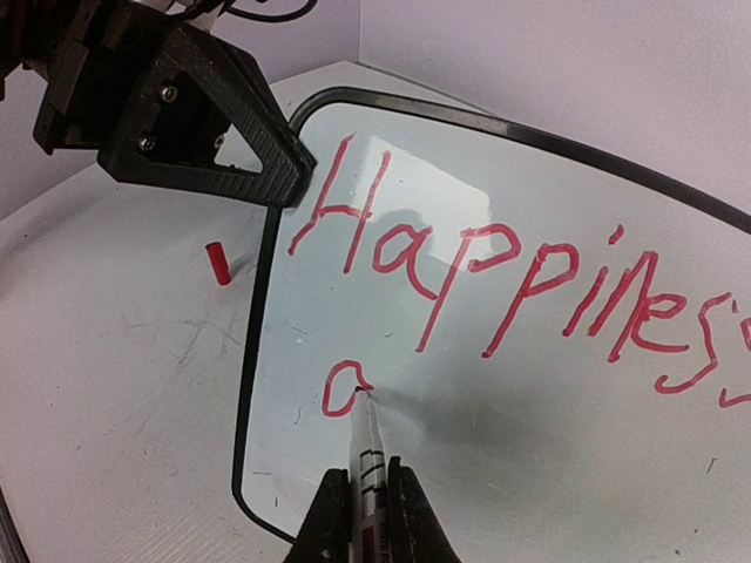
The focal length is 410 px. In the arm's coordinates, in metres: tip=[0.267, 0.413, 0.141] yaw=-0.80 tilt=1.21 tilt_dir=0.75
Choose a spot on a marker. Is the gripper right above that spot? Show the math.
Marker: pixel (366, 452)
Where the gripper would land: (363, 541)
Offset right in the image ≈ -0.003 m
Offset up in the image ≈ 0.008 m
Image right, in the arm's axes = (cos(yaw), sin(yaw)) = (cos(-0.80), sin(-0.80)) = (0.697, -0.717)
Image up, in the arm's axes = (-sin(yaw), cos(yaw)) = (0.717, 0.697)
Move = offset right · image right + offset up · image up = -0.003 · (0.697, -0.717) + 0.008 · (0.717, 0.697) = (0.004, 0.008) m
Target = tip + move = (0.267, 0.413) + (0.004, 0.008) = (0.271, 0.421) m
Length of the move = √(0.004² + 0.008²) = 0.009 m
Lined up (within 0.02 m)? 0.009 < 0.02, so yes
